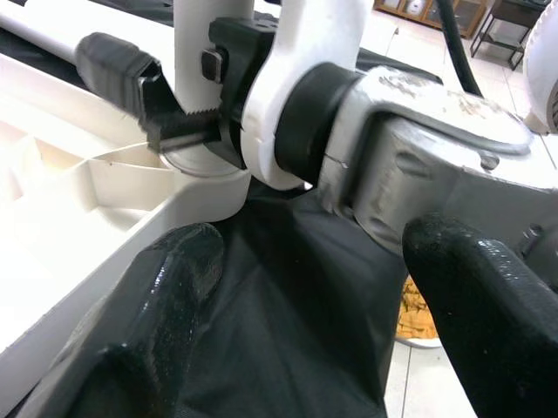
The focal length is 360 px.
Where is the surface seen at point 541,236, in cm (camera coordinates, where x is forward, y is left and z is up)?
(9.8, -7.3, -0.9)

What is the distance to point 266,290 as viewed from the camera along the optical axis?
0.166 metres

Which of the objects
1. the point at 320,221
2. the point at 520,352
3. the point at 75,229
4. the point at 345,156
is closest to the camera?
the point at 520,352

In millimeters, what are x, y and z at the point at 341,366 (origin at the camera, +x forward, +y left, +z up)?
(147, -25, -68)

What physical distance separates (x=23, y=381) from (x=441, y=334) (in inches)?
4.90

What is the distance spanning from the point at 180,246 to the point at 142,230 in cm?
6.9

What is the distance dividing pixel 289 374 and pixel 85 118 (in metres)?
0.187

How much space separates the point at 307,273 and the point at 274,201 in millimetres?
53

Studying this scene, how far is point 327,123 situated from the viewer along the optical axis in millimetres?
106

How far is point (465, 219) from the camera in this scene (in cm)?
9.5

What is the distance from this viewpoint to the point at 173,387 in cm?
6.3

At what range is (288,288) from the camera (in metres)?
0.170

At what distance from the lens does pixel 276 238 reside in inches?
7.58

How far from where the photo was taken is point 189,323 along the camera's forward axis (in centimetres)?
7.3

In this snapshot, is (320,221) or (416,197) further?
(320,221)

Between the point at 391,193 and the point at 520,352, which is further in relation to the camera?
the point at 391,193

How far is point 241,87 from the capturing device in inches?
4.51

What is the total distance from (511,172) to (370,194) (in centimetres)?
3.7

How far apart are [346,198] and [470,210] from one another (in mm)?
36

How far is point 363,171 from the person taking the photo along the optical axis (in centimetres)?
10.7

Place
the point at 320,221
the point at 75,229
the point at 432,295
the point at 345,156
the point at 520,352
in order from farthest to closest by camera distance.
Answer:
the point at 320,221
the point at 75,229
the point at 345,156
the point at 432,295
the point at 520,352

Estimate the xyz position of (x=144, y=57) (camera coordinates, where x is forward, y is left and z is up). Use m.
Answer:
(0.115, 0.046, 0.049)

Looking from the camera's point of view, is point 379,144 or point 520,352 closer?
point 520,352
